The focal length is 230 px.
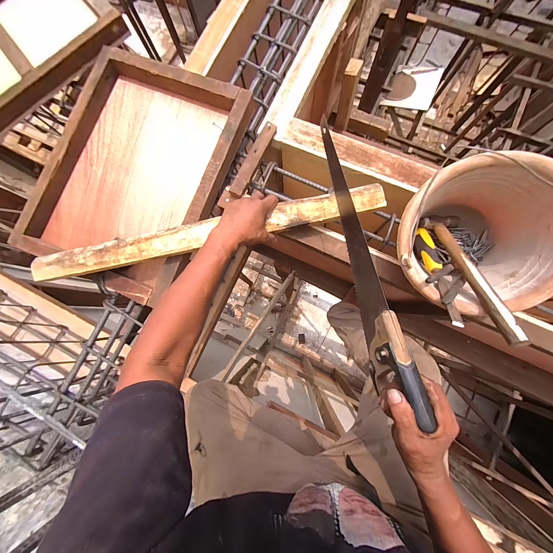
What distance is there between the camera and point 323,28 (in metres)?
0.588

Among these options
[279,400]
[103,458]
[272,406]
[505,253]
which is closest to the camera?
[103,458]

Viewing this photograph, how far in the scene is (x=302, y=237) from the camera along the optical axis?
1.708 feet

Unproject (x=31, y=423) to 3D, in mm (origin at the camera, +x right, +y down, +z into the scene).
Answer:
(-652, 391, 623)

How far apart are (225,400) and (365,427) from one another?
1.014 feet

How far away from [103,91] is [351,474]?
1013 millimetres

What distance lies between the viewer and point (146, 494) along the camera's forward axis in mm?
180

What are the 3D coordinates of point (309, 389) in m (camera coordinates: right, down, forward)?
(0.319, 1.078, 2.232)

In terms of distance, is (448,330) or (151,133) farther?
(448,330)

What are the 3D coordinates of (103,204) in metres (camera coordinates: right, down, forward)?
(-0.426, -0.177, 0.576)

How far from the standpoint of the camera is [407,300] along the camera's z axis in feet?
2.603

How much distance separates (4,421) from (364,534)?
0.778 meters

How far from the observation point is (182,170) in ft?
1.855

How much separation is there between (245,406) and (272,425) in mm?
104

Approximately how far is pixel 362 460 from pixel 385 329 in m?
0.308

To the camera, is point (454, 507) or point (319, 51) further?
point (319, 51)

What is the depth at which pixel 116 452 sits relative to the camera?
196mm

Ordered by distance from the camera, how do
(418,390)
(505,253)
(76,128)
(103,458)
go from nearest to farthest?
1. (103,458)
2. (418,390)
3. (505,253)
4. (76,128)

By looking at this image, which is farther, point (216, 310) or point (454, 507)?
point (216, 310)

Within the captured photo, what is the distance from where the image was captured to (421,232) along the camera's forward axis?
508 mm

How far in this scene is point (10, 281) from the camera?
2.992ft

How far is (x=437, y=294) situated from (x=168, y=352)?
17.21 inches

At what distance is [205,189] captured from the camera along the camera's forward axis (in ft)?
1.682
